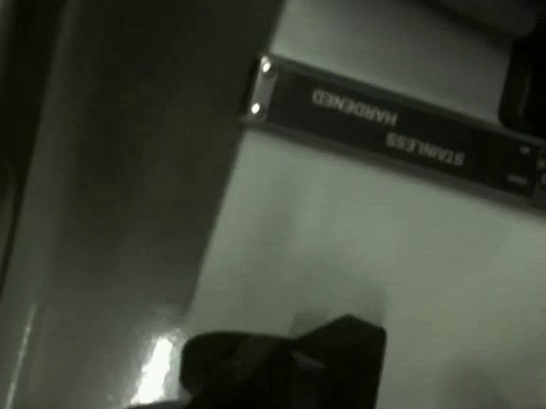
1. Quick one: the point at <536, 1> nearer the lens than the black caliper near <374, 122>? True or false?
True.
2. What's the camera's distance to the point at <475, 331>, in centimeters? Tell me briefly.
Around 17.8 centimetres.
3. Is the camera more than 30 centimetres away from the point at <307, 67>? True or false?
False.
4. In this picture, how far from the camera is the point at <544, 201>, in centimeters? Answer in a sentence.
That's 15.6 centimetres.
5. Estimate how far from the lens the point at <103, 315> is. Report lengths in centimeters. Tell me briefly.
Roughly 16.4 centimetres.
